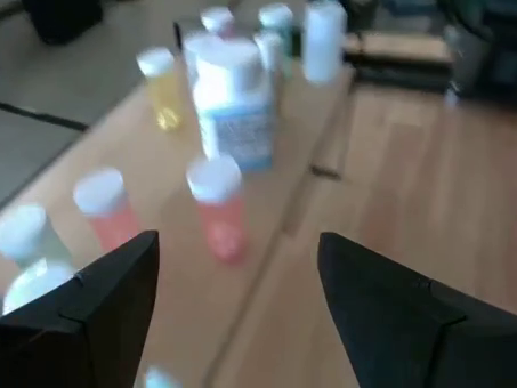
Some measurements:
range to the white cap seen at <213, 172> from gripper tips (inches): 3.0
range to the pink bottle seen at <99, 193> from gripper tips (inches): 4.0
